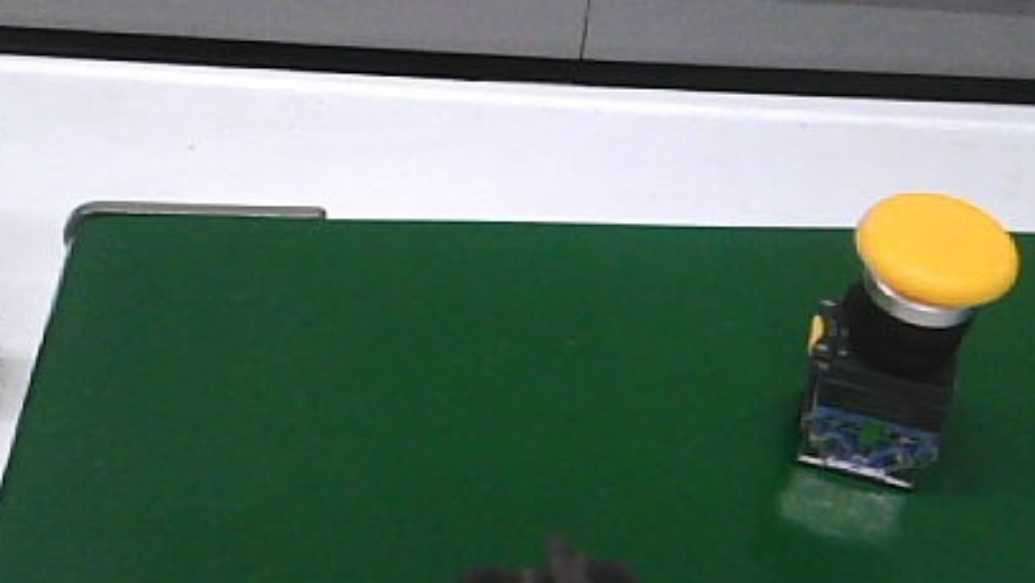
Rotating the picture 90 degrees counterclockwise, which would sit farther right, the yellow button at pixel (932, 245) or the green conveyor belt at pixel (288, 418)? the green conveyor belt
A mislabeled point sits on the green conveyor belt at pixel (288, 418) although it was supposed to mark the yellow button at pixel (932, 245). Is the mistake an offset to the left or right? left
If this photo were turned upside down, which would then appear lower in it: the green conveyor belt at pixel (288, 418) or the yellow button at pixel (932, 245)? the yellow button
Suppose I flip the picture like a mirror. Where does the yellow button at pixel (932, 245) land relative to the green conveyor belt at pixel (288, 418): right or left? left
